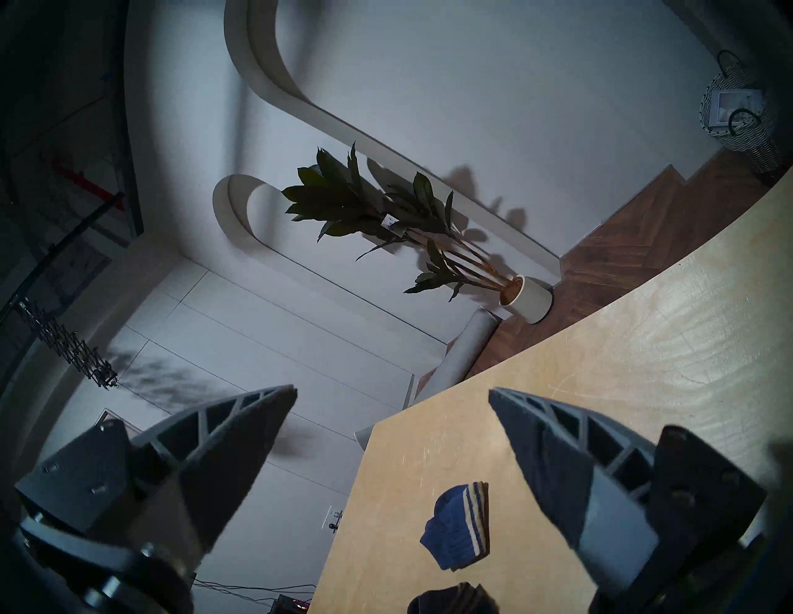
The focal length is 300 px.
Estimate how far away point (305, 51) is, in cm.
134.8
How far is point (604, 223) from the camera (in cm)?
152.9
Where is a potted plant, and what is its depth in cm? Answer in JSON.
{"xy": [334, 195], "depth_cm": 144.2}
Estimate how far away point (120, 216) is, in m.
3.057
